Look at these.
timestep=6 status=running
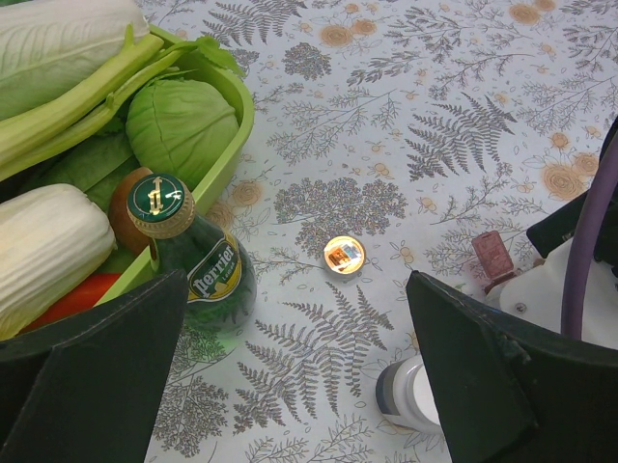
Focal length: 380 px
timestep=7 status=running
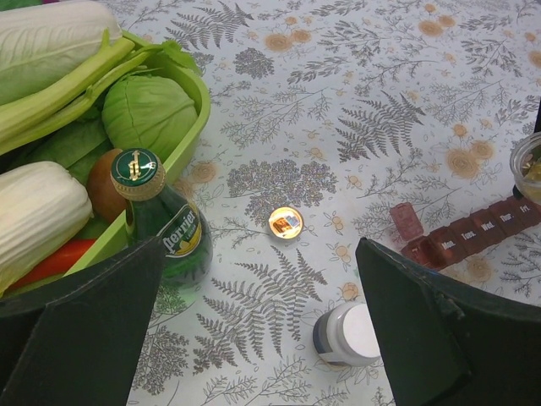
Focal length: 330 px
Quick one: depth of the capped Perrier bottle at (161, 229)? 22.1 centimeters.
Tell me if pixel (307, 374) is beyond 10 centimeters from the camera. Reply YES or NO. YES.
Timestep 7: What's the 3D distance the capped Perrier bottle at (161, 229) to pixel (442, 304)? 18.0 centimeters.
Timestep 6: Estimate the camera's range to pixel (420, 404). 22.6 centimeters.
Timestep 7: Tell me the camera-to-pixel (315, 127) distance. 43.6 centimeters.
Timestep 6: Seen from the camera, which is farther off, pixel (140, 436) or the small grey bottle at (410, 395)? The small grey bottle at (410, 395).
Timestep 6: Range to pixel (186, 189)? 17.1 centimeters.
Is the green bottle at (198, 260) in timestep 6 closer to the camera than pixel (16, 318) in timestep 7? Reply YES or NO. NO.
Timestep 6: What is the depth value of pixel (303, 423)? 29.8 centimeters.
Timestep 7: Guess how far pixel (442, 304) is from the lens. 7.9 centimeters.
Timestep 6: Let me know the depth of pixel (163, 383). 12.6 centimeters.
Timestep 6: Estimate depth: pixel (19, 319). 24.9 centimeters.
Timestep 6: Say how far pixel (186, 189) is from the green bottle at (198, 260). 4.8 centimeters.
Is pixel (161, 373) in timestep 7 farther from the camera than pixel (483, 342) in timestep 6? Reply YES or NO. YES.
